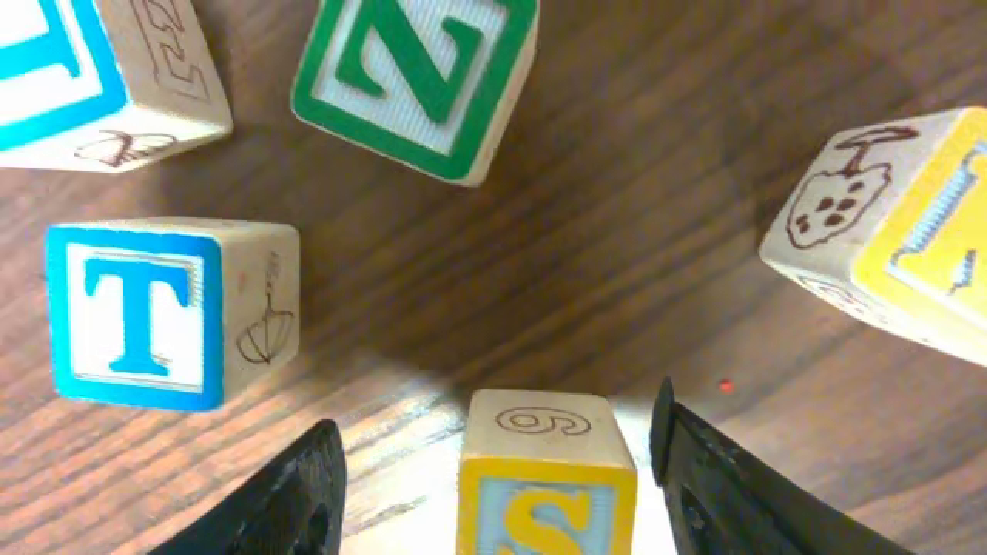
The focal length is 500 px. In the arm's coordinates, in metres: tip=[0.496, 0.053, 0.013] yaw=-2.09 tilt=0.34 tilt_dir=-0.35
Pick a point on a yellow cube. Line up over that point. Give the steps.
Yellow cube: pixel (546, 464)
Going straight down, the gripper lands at: (487, 458)
Error right in the picture ≈ 0.011 m
Error up in the picture ≈ 0.005 m
Picture right, in the arm's axes = (cos(yaw), sin(yaw)) = (cos(-2.09), sin(-2.09)) = (-0.496, -0.868)
Picture up, in the arm's axes = (-sin(yaw), cos(yaw)) = (0.868, -0.496)
Move = error right * picture right + error up * picture up = 0.011 * (-0.496, -0.868) + 0.005 * (0.868, -0.496) = (-0.001, -0.012) m
Goal = tip + move = (0.496, 0.053) + (-0.001, -0.012) = (0.495, 0.041) m
Distance to move = sqrt((-0.001)^2 + (-0.012)^2) = 0.012 m
Lined up already (within 0.02 m)? 0.012 < 0.02, so yes
